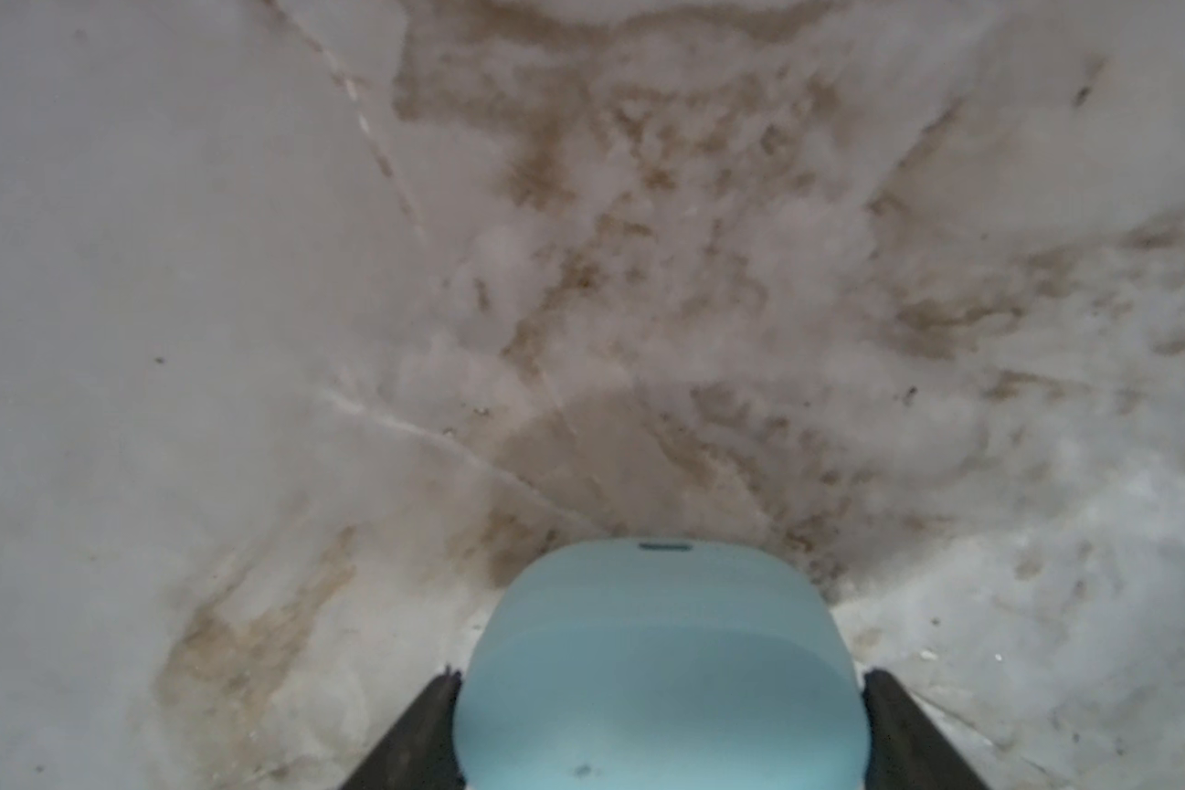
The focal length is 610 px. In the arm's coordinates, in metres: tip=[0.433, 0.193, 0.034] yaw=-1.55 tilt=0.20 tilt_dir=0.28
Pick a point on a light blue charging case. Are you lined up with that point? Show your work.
Light blue charging case: at (659, 710)
Where the gripper would land: (664, 707)
Gap right in the image ≈ -0.001 m
Gap up in the image ≈ 0.010 m
Image right, in the arm's axes = (cos(yaw), sin(yaw)) = (cos(-1.55), sin(-1.55)) = (0.021, -1.000)
Image up, in the arm's axes = (-sin(yaw), cos(yaw)) = (1.000, 0.021)
Move = gap right * image right + gap up * image up = -0.001 * (0.021, -1.000) + 0.010 * (1.000, 0.021) = (0.010, 0.001) m
Goal = tip + move = (0.433, 0.193) + (0.010, 0.001) = (0.443, 0.194) m
Length of the move = sqrt(0.010^2 + 0.001^2) = 0.010 m
Lined up (within 0.02 m)? 0.010 < 0.02, so yes
